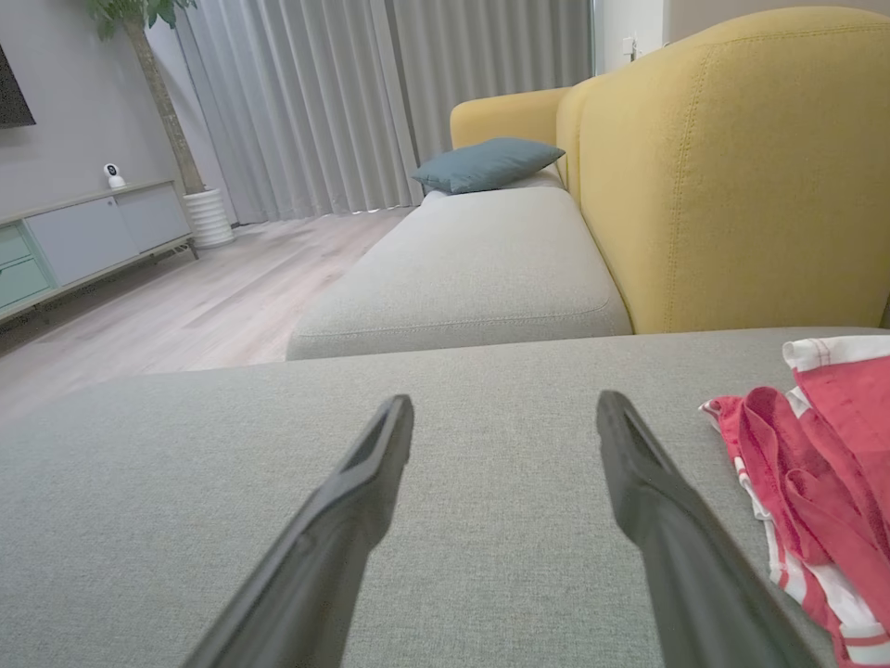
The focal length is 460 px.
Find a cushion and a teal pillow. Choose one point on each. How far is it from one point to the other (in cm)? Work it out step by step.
Cushion: at (483, 275), depth ≈ 76.8 cm
Teal pillow: at (487, 165), depth ≈ 166.6 cm
Difference in the image plane ≈ 59.1 cm
Depth difference = 166.6 - 76.8 = 89.8 cm
Straight-line distance = √(difference in the image plane² + depth difference²) = √(59.1² + 89.8²) = 107.5 cm
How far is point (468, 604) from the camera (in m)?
0.242
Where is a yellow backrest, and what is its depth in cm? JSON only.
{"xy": [755, 133], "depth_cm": 48.7}
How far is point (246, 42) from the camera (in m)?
3.248
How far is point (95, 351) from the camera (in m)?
1.717
